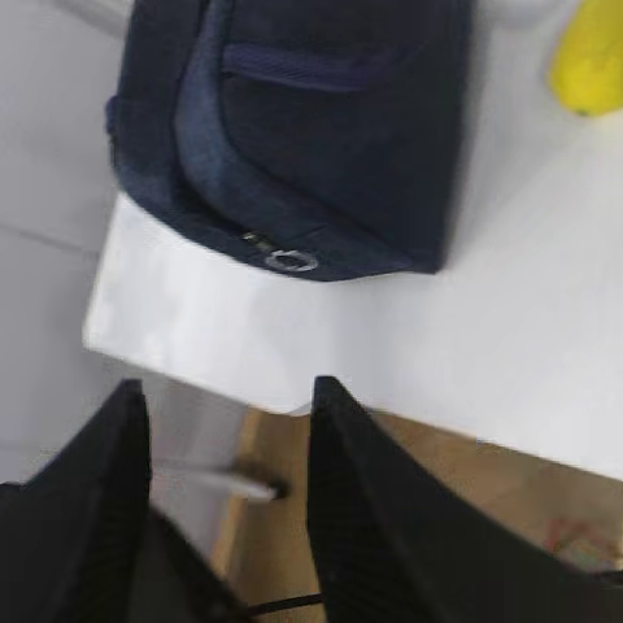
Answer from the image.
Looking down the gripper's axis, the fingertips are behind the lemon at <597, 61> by 23.9 cm.
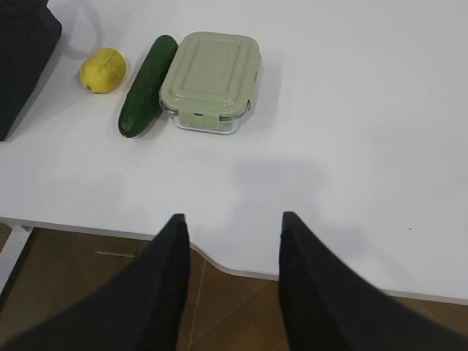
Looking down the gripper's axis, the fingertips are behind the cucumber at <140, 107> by 31.7 cm.
